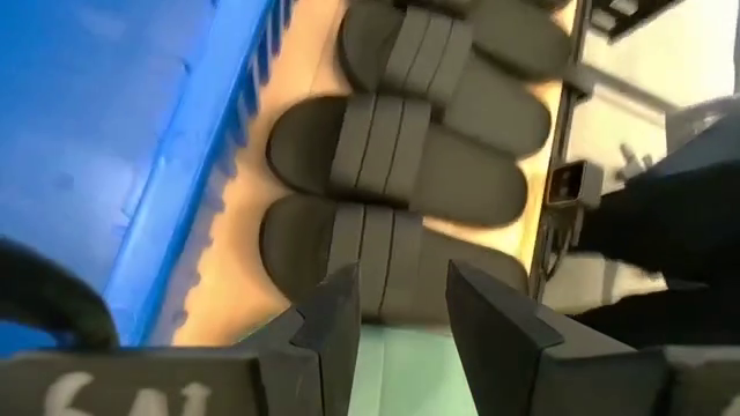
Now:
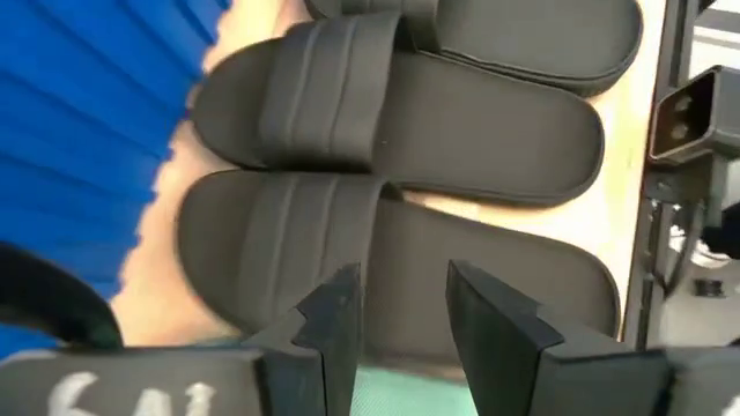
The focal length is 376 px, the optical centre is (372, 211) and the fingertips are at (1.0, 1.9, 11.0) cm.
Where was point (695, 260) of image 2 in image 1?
[562, 260]
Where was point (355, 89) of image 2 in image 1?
[402, 152]
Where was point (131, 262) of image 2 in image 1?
[203, 258]
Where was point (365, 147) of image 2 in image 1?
[408, 192]
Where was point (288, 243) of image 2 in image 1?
[361, 252]
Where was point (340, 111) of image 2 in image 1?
[392, 166]
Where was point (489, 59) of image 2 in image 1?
[470, 133]
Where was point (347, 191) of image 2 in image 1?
[400, 221]
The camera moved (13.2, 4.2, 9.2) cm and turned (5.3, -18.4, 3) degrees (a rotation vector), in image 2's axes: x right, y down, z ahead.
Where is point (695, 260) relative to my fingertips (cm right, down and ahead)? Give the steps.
Match in image 1: (562, 260)
Lens distortion: small
Corrected for the turn = (562, 260) rotated by (-5.3, 18.4, -3) degrees = (761, 298)
Shift in x = 761 - 695 = 66 px
Pixels from centre = 761 - 372 = 389 px
Depth = (focal length * move right - pixels from centre * move ahead) / shift = (376 * 13.2 - 389 * 9.2) / 66 = (4963.2 - 3578.8) / 66 = 1384.4 / 66 = 21.0 cm
Right of the camera: about 18.3 cm
Down from the camera: about 2.8 cm
From the fingertips = (right, down, depth) - fingertips = (18.3, 2.8, 21.0) - (1.0, 1.9, 11.0) = (17.3, 0.9, 10.0) cm
Would closing now pinch that exact spot? no
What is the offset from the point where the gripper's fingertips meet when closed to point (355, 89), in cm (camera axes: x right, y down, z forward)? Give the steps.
Match in image 1: (402, 152)
Lens distortion: small
Corrected for the turn = (402, 152) rotated by (-5.3, 18.4, -3) degrees = (528, 179)
Shift in x = 528 - 355 = 173 px
Pixels from centre = 528 - 372 = 156 px
Depth = (focal length * move right - pixels from centre * move ahead) / shift = (376 * 13.2 - 156 * 9.2) / 173 = (4963.2 - 1435.2) / 173 = 3528 / 173 = 20.4 cm
Right of the camera = (x - centre x) * depth / focal length = (355 - 372) * 20.4 / 376 = -0.9 cm
Down from the camera = (y - centre y) * depth / focal length = (89 - 211) * 20.4 / 376 = -6.6 cm
From the fingertips = (right, down, depth) - fingertips = (-0.9, -6.6, 20.4) - (1.0, 1.9, 11.0) = (-1.9, -8.5, 9.4) cm
Would closing now pinch that exact spot? no
